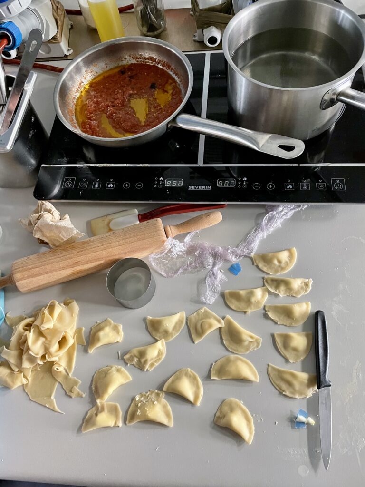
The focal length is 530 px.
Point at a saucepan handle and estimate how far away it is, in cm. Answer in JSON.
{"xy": [242, 136], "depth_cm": 79.8}
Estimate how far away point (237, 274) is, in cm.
81.0
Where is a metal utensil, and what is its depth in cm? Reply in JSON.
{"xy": [323, 385], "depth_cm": 70.7}
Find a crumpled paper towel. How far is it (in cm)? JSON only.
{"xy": [51, 226], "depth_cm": 81.9}
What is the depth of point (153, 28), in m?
1.07
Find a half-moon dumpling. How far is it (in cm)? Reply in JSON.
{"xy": [292, 382], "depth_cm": 71.8}
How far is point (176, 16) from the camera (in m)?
1.10
